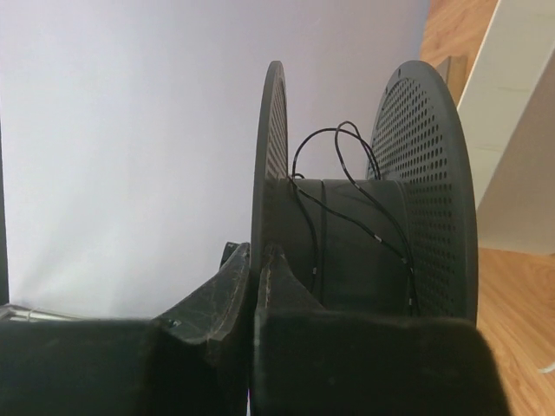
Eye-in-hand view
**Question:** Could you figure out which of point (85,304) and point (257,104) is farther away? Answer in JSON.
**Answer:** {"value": "point (85,304)"}

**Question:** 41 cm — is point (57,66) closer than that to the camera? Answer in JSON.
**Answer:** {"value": false}

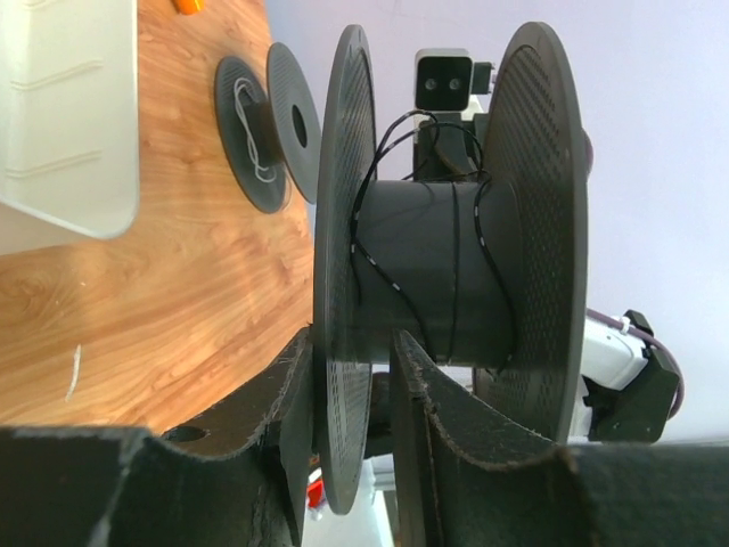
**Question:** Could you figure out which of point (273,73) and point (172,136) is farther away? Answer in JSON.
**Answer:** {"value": "point (273,73)"}

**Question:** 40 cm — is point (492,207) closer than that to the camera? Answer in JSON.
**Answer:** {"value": true}

